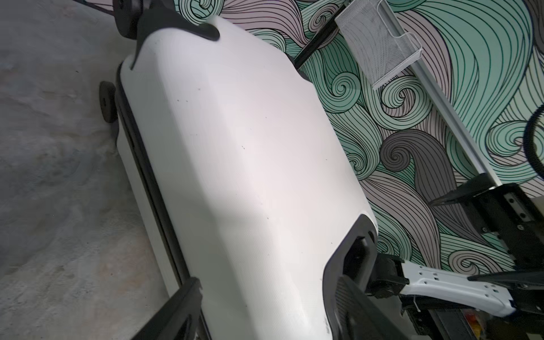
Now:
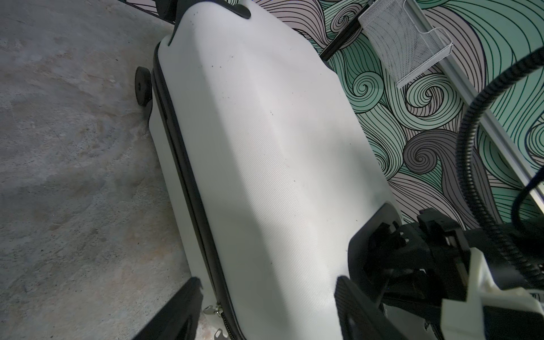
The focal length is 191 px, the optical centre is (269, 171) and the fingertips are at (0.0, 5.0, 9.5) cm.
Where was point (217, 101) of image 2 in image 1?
[184, 140]
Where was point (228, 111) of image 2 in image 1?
[196, 151]
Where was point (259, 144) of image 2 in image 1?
[230, 185]
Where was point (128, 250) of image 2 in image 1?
[101, 284]
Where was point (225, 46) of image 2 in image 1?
[191, 77]
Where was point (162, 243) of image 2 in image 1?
[138, 271]
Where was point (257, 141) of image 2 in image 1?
[227, 181]
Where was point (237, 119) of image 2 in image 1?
[206, 159]
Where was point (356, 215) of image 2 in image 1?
[332, 236]
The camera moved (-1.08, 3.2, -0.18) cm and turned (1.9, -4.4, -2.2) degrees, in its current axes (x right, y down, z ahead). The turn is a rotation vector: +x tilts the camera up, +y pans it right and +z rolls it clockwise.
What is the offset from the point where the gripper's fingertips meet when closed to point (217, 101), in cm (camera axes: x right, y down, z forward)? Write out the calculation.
Match in image 1: (184, 140)
Lens distortion: small
With the camera's turn undone = (184, 140) rotated by (-1.9, 4.4, 2.2) degrees = (202, 144)
Shift in y = 144 - 101 = 43 px
Pixels from centre = 144 - 171 = -27 px
Depth = (focal length * move down - pixels from centre * move ahead) / shift = (191 * 3.2 - (-27) * (-0.18)) / 43 = (611.2 - 4.86) / 43 = 606.34 / 43 = 14.1 cm
Right of the camera ≈ -3.9 cm
Down from the camera ≈ -4.9 cm
From the fingertips = (right, down, depth) - fingertips = (-3.9, -4.9, 14.1) - (0.0, 5.0, 9.5) = (-3.9, -9.9, 4.6) cm
Between the fingers? no
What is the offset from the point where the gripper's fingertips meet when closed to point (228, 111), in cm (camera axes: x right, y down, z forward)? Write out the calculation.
Match in image 1: (196, 151)
Lens distortion: small
With the camera's turn undone = (196, 151) rotated by (-1.9, 4.4, 2.2) degrees = (213, 155)
Shift in y = 155 - 111 = 44 px
Pixels from centre = 155 - 171 = -16 px
Depth = (focal length * move down - pixels from centre * move ahead) / shift = (191 * 3.2 - (-16) * (-0.18)) / 44 = (611.2 - 2.88) / 44 = 608.32 / 44 = 13.8 cm
Right of the camera ≈ -2.9 cm
Down from the camera ≈ -4.1 cm
From the fingertips = (right, down, depth) - fingertips = (-2.9, -4.1, 13.8) - (0.0, 5.0, 9.5) = (-2.9, -9.1, 4.3) cm
Between the fingers? no
